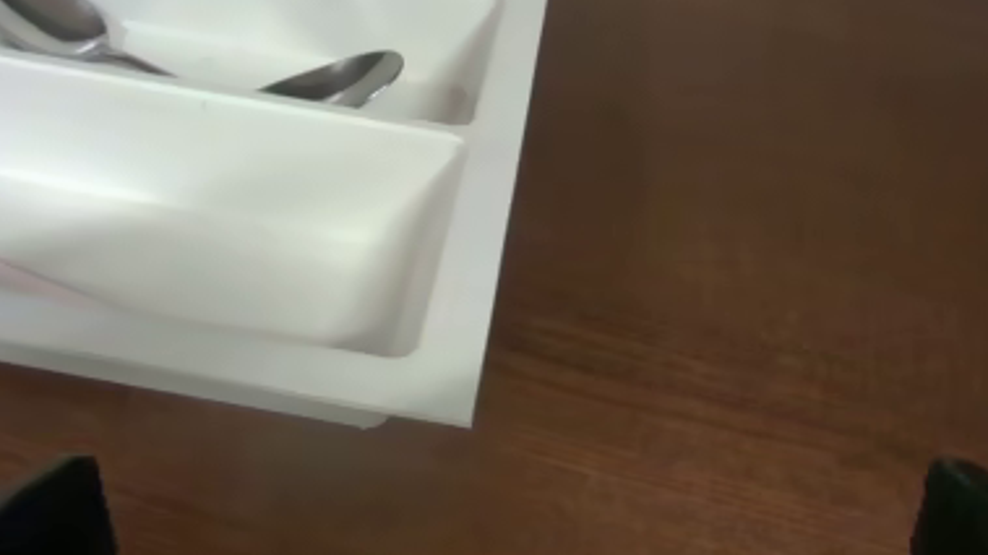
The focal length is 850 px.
| forward gap from fingertips along the approach axis to the utensil at <50, 22> | 28.1 centimeters |
| sideways move to the utensil at <50, 22> | Left by 19.4 centimeters |
